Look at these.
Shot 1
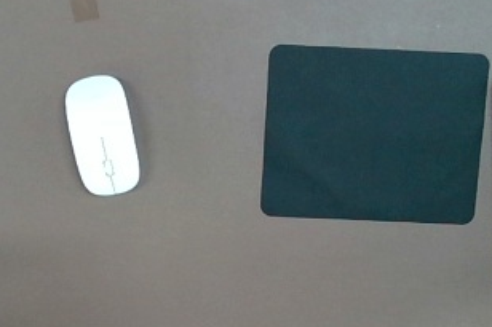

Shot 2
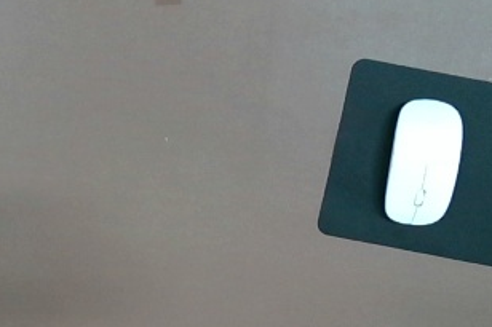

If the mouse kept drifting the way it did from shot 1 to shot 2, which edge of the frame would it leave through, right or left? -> right
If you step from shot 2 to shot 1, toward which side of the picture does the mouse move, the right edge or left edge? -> left edge
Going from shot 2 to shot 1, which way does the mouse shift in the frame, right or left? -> left
